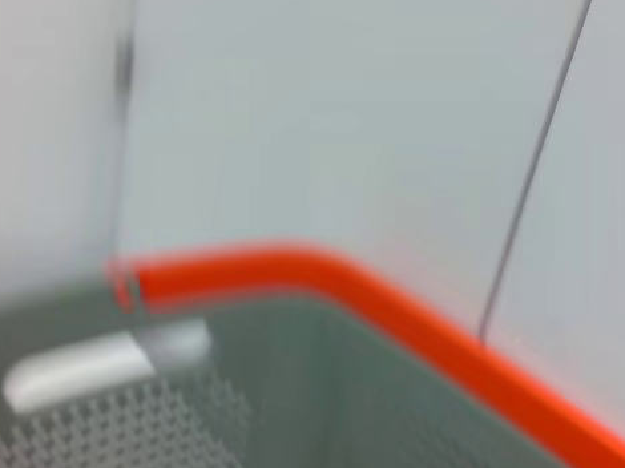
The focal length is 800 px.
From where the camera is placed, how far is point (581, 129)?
0.360m

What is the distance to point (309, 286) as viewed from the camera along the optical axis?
1.514ft

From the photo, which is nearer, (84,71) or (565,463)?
(565,463)

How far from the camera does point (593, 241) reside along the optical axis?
362mm

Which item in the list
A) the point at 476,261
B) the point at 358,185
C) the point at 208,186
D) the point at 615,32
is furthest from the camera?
the point at 208,186

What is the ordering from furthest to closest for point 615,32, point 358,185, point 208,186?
point 208,186 → point 358,185 → point 615,32

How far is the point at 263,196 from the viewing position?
0.579 metres

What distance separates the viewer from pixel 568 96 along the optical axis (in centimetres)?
36.3

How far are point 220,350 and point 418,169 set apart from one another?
148mm

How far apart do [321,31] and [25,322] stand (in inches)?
10.11

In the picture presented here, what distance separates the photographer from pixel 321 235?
0.528 m

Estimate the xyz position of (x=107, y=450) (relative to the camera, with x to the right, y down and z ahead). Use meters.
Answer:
(-0.106, 0.111, 0.422)

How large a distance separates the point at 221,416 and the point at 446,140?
0.203m

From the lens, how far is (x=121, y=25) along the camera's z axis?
2.378 ft

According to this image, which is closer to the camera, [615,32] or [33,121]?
[615,32]

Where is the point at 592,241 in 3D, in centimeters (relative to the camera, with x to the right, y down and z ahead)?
(12.5, 0.3, 36.2)

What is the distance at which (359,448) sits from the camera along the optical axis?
1.571 feet

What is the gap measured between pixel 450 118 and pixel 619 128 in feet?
0.322

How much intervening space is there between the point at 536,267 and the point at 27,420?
250mm

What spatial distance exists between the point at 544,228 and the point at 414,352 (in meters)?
0.098

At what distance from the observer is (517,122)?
388mm

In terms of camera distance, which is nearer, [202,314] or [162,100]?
[202,314]

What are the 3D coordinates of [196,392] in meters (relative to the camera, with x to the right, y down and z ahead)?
(-0.064, 0.088, 0.448)
